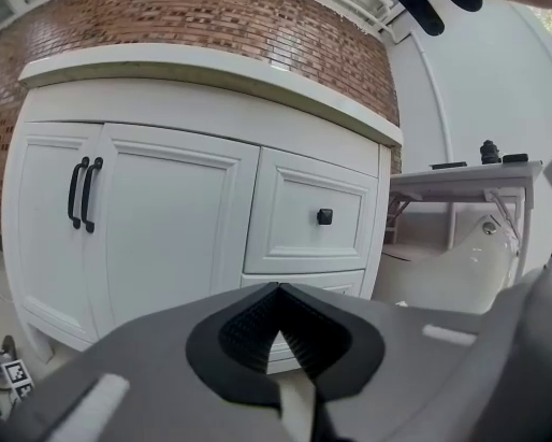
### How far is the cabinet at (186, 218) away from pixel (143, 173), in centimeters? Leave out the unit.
10.1

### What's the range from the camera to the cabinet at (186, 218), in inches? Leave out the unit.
9.3

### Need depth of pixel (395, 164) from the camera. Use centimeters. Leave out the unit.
98.4

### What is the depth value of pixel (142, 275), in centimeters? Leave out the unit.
22.0

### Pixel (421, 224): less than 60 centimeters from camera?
No

